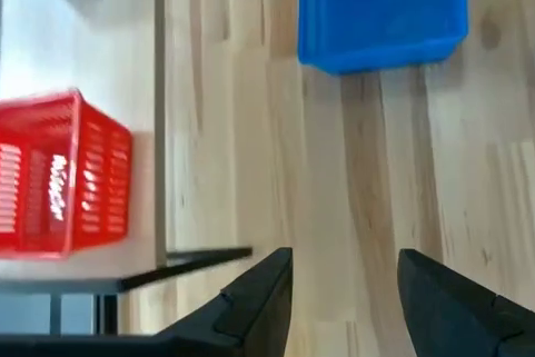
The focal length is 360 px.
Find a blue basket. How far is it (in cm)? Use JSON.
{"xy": [363, 35], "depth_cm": 39.2}
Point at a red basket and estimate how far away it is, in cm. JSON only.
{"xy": [46, 149], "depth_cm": 32.2}
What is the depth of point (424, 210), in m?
0.356
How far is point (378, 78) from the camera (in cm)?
38.3
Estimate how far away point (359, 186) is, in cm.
38.0
